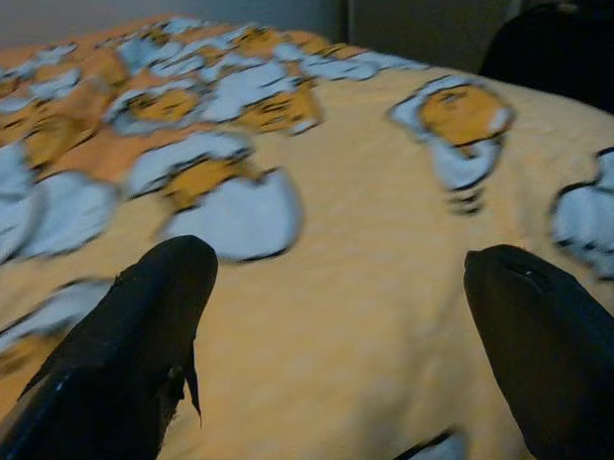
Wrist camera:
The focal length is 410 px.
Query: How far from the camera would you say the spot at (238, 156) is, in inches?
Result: 14.8 inches
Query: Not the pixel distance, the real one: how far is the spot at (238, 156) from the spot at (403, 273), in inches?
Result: 7.7 inches
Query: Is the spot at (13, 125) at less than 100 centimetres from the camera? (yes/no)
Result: yes
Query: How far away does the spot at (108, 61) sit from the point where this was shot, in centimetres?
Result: 67.7 centimetres
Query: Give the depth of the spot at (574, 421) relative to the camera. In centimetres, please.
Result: 6.4 centimetres
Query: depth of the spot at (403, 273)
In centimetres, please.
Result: 26.0 centimetres
